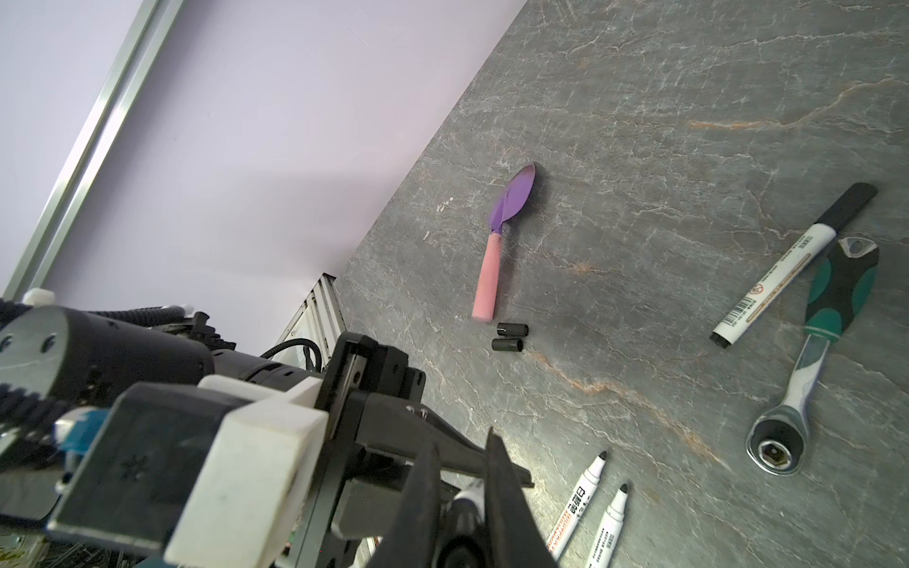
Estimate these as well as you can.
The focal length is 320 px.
<question>In which direction and by how much should the end effector translate sideways to align with the purple spoon located at (516, 194)?
A: right by 72 millimetres
B: left by 72 millimetres</question>
<answer>A</answer>
<question>In which direction and by how much should the end effector translate sideways to align with the white pen located at (585, 488)?
A: right by 105 millimetres
B: left by 105 millimetres</question>
<answer>A</answer>
<question>How deep is the purple spoon located at (516, 194) relative to the fingertips, in the gripper's pointing direction?
A: 340 millimetres
B: 167 millimetres
C: 694 millimetres
D: 1415 millimetres</question>
<answer>A</answer>
